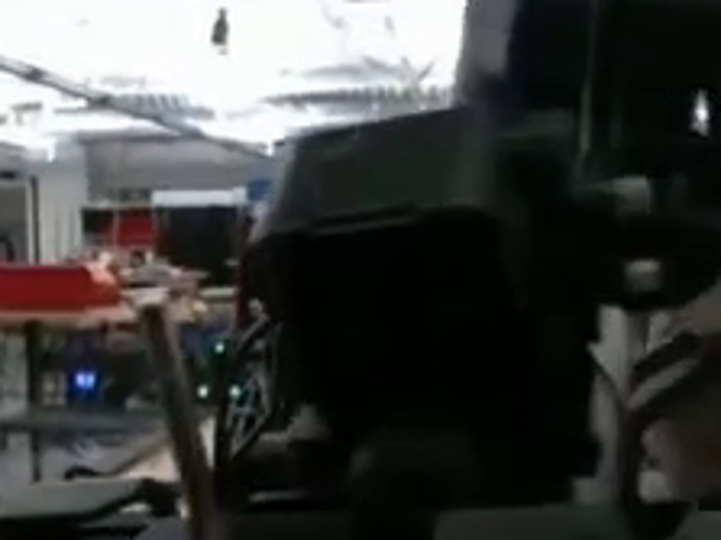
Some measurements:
<question>Please compute the straight-line distance between point <53, 82> and point <224, 82>. [metres] Round it. Just the number.</question>
<answer>0.8</answer>
<question>What depth does the camera see point <53, 82> at, in metres? Round it. Just the number.</question>
<answer>5.2</answer>
<question>Which is further off, point <101, 299> or point <318, 92>?</question>
<answer>point <318, 92></answer>
<question>Let me know the depth of point <496, 489>. [metres] Round it. Just the number.</question>
<answer>0.2</answer>
<question>Please determine how far apart point <273, 72> and point <496, 489> are. [metres] Round it. Just the number.</question>
<answer>5.2</answer>
<question>What's the as-the-crow-flies distance from point <318, 92> to point <215, 14>, in metres? Round it. Just the number.</question>
<answer>0.6</answer>
<question>How far back from the lens is point <224, 82>, in metres? Round it. Just the number.</question>
<answer>5.2</answer>
